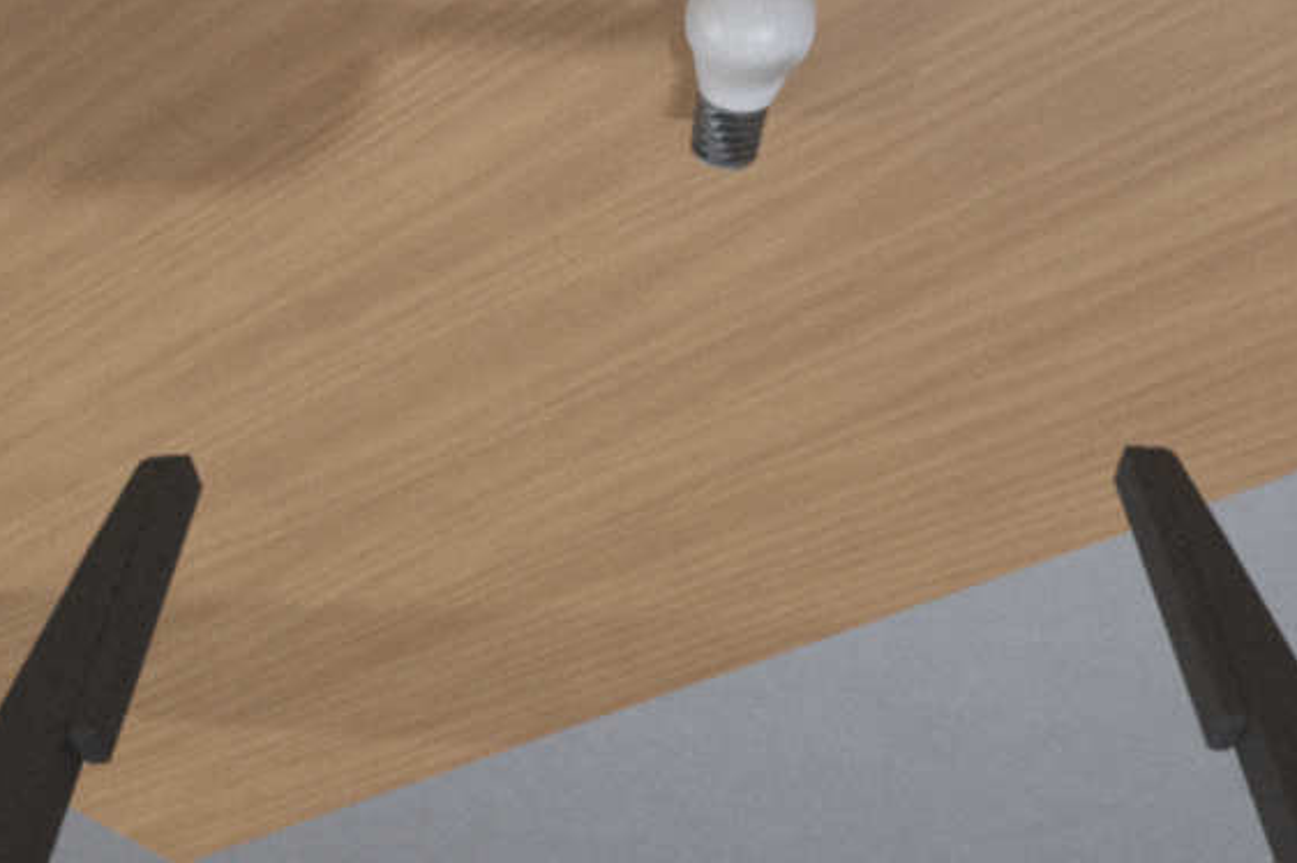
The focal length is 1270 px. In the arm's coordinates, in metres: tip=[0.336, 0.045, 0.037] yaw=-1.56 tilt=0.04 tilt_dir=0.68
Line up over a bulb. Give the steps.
Bulb: at (744, 51)
Where the gripper would land: (669, 20)
Offset right in the picture: about 0.012 m
Offset up in the picture: about 0.006 m (measured parallel to the ground, though from here the point appears below the landing spot)
Picture right, in the arm's axes = (cos(yaw), sin(yaw)) = (cos(-1.56), sin(-1.56)) = (0.011, -1.000)
Picture up, in the arm's axes = (-sin(yaw), cos(yaw)) = (1.000, 0.011)
Move = offset right * picture right + offset up * picture up = 0.012 * (0.011, -1.000) + 0.006 * (1.000, 0.011) = (0.006, -0.012) m
Goal = tip + move = (0.336, 0.045) + (0.006, -0.012) = (0.342, 0.033) m
Distance to move = sqrt(0.006^2 + (-0.012)^2) = 0.013 m
Already lined up (within 0.02 m)? 0.013 < 0.02, so yes
